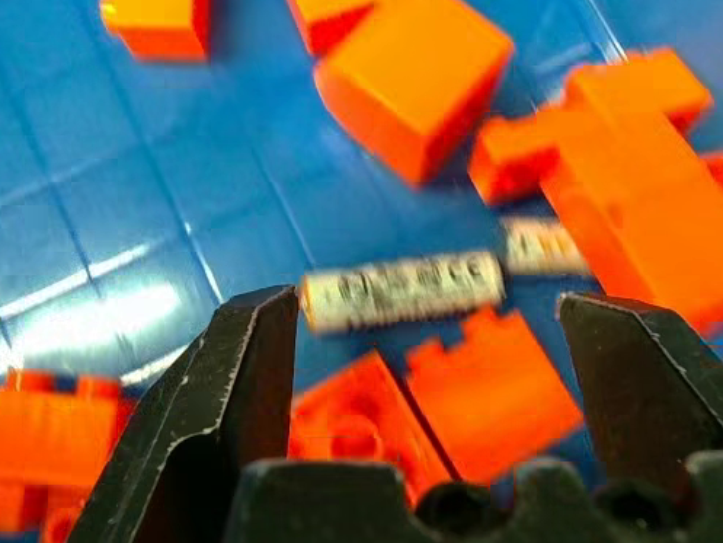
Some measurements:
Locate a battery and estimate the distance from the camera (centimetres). x=402, y=290, 13 centimetres
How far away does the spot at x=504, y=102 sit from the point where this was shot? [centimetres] 16 centimetres
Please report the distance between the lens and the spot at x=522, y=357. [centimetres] 13 centimetres
